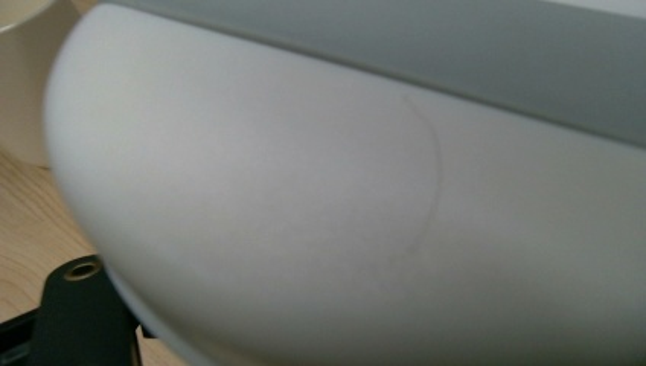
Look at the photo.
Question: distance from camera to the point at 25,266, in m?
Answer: It's about 0.184 m away.

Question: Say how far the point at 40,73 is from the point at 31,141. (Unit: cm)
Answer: Somewhere around 4.9 cm.

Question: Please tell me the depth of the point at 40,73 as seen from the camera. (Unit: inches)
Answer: Somewhere near 6.9 in.

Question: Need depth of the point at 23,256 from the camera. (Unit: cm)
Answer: It's roughly 18.7 cm from the lens.

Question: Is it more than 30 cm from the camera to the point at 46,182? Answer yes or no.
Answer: no

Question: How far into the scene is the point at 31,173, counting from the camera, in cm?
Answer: It's 22.4 cm away.

